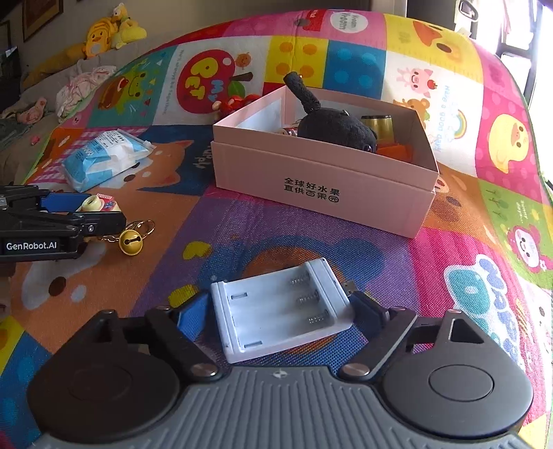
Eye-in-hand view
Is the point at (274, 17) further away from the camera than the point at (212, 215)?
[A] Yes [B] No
A
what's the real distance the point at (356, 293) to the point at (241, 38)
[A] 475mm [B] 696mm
A
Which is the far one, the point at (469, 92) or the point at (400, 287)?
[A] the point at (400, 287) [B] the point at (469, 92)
B
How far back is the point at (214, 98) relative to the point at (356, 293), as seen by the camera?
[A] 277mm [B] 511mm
A
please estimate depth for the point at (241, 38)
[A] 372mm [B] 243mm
A
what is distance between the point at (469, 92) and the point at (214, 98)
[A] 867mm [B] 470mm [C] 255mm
B
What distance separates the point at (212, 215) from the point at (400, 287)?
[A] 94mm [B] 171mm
B
